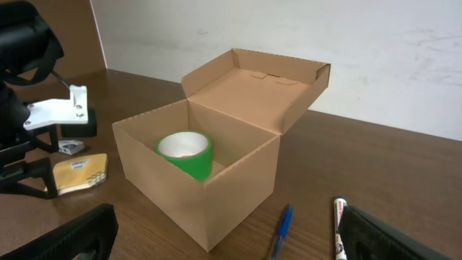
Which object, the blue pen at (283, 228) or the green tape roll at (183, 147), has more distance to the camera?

The green tape roll.

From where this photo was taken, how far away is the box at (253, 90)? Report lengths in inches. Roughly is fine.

16 inches.

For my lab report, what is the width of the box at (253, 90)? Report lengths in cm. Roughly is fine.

32 centimetres.

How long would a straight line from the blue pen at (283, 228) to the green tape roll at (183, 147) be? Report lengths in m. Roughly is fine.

0.20 metres.

